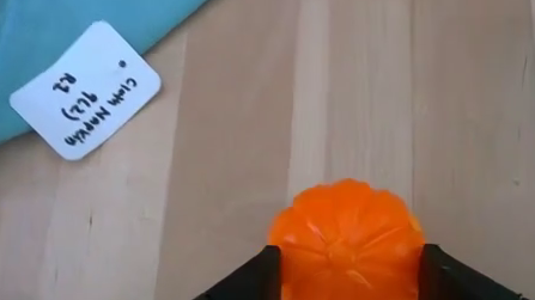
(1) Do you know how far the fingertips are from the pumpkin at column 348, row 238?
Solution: About 0.7cm.
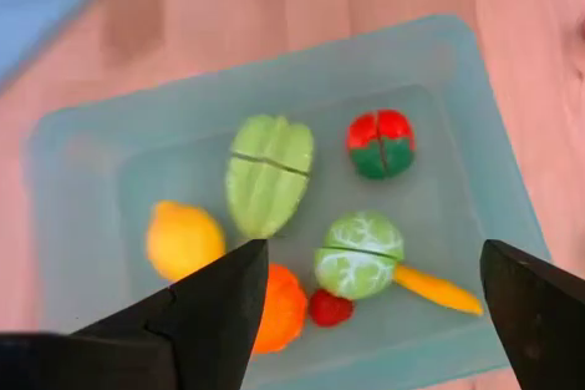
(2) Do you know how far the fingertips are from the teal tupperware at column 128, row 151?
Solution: About 23.8cm.
